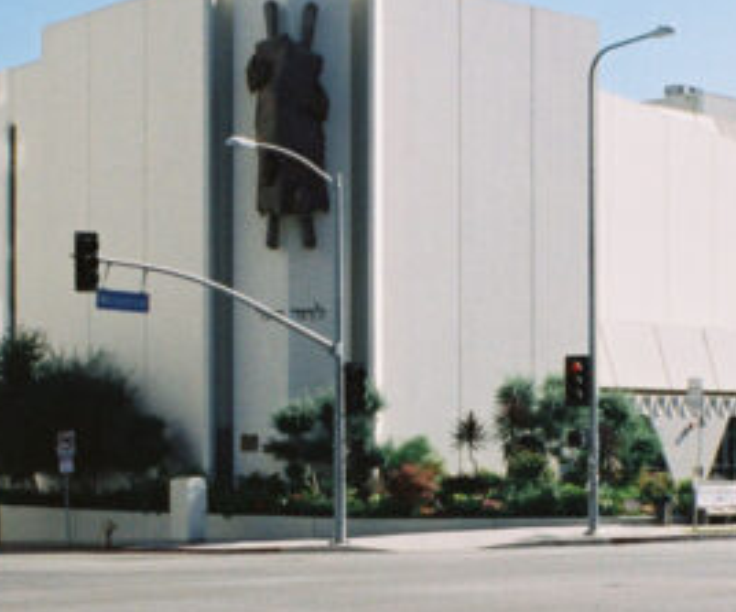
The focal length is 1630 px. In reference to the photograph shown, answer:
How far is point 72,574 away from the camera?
86.9 ft

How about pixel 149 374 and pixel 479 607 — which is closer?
pixel 479 607

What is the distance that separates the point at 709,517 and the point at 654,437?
7196mm

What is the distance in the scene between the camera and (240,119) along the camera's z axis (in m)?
50.7

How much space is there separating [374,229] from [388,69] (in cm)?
507

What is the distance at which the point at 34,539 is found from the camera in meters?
53.9

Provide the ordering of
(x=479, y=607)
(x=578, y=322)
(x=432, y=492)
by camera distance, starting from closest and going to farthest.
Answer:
1. (x=479, y=607)
2. (x=432, y=492)
3. (x=578, y=322)

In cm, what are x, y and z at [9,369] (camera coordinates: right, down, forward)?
(-1159, 203, 5329)

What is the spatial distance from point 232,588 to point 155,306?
31360 millimetres

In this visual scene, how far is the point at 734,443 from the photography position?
60.4m

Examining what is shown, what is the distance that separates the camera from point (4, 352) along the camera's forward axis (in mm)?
54091

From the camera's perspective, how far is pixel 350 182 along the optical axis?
166 ft

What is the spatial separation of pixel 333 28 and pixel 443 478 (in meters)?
14.1

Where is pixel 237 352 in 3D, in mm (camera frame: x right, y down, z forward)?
(-4000, 1423, 50350)

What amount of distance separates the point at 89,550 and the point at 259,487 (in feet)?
17.3

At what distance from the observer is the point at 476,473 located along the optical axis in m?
48.9

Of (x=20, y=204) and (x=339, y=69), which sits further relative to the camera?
(x=20, y=204)

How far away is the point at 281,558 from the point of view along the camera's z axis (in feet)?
110

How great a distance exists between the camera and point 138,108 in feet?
174

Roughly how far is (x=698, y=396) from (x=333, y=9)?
17.9 m

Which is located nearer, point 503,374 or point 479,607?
point 479,607

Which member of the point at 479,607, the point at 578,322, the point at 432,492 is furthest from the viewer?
the point at 578,322

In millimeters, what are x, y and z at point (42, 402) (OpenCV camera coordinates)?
(-10166, 2989, 51481)
